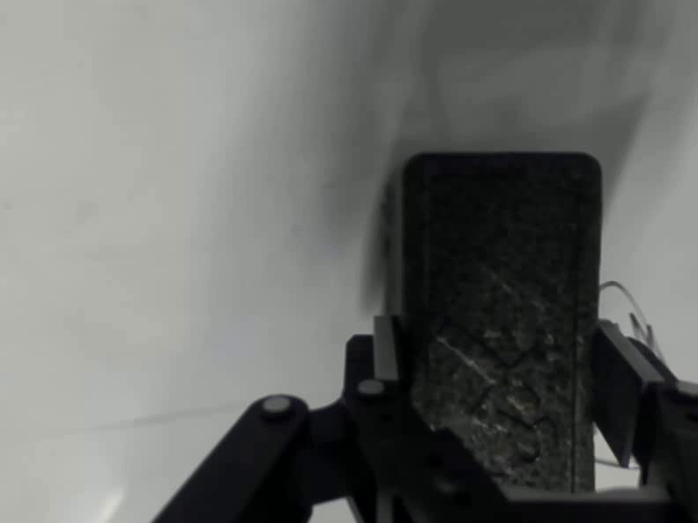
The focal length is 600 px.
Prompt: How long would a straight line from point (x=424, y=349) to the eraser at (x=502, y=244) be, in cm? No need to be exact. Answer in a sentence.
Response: Point (x=424, y=349) and the eraser at (x=502, y=244) are 3cm apart.

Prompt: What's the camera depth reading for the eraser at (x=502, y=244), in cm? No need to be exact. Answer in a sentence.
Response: The picture puts the eraser at (x=502, y=244) at a depth of 15cm.

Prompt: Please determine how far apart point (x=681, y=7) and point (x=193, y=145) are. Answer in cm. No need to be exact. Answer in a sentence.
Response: distance from point (x=681, y=7) to point (x=193, y=145) is roughly 18cm

